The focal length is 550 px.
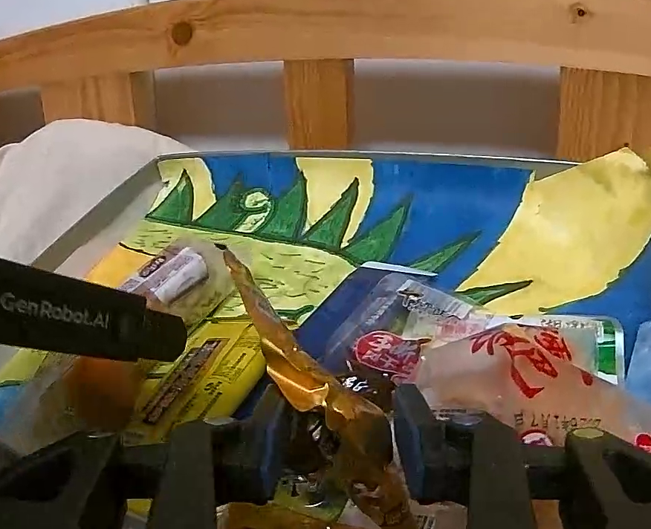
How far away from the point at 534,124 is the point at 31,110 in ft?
1.503

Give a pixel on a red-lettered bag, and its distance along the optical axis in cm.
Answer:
(522,369), 14.5 cm

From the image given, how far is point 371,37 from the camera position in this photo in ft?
1.126

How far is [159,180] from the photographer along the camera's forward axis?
41.0cm

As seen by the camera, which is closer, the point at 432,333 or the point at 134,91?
the point at 432,333

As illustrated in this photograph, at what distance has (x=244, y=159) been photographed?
0.382 meters

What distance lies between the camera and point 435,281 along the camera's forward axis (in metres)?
0.283

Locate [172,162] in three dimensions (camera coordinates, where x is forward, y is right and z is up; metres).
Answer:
(0.405, -0.116, 0.077)

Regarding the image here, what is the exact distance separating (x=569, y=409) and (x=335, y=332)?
132mm

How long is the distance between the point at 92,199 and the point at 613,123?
359 mm

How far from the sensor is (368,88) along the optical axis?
36.9 cm

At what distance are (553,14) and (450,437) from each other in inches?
11.53

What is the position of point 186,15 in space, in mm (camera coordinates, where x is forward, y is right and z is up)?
(383, -107, 189)

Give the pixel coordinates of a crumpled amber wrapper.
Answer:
(328, 385)

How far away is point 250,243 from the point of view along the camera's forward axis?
0.344m

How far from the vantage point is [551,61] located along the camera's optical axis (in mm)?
306

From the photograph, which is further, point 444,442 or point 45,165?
point 45,165

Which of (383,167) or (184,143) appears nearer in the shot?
(383,167)

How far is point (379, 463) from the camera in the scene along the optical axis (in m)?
0.129
